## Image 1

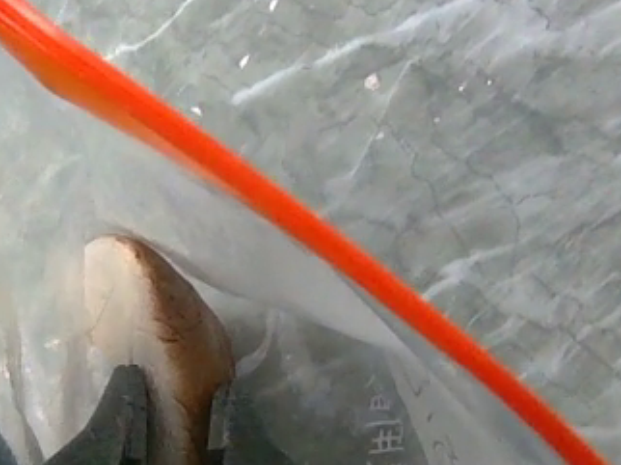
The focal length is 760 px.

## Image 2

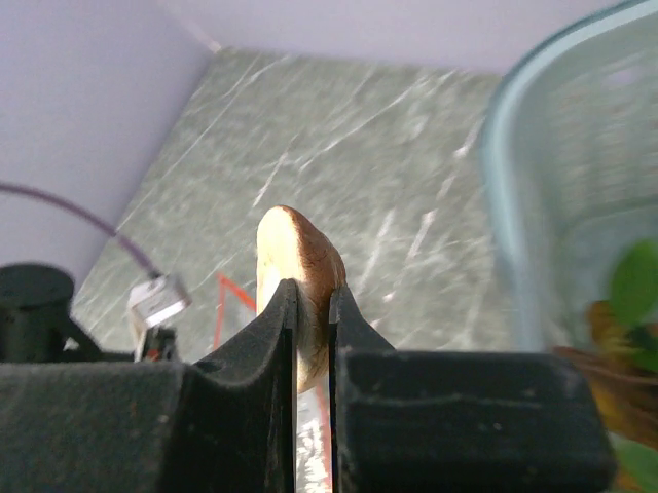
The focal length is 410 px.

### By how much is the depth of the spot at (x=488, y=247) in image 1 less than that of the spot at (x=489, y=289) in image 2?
19.1 cm

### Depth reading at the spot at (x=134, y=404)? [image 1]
11.8 cm

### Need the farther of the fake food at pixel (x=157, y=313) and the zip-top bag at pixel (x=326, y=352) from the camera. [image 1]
The zip-top bag

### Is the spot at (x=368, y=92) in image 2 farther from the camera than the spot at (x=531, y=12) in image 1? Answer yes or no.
Yes

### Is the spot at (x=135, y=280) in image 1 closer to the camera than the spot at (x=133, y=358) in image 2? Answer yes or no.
Yes

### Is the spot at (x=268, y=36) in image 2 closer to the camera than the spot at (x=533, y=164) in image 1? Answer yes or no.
No

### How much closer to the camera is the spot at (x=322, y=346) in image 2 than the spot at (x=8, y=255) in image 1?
13.8 cm

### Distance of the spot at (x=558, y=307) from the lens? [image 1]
13.3 cm

